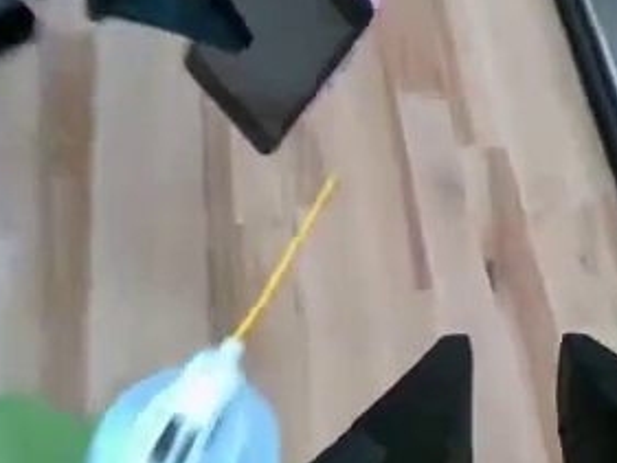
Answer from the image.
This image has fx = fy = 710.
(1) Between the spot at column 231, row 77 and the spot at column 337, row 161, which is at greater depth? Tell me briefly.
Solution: It would be the spot at column 337, row 161.
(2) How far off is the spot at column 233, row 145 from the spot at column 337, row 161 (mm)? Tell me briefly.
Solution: Just about 76 mm.
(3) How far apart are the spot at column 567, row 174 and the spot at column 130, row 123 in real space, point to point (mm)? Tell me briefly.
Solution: It comes to 344 mm.
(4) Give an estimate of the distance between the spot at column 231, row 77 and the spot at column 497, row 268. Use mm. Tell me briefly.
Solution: approx 244 mm
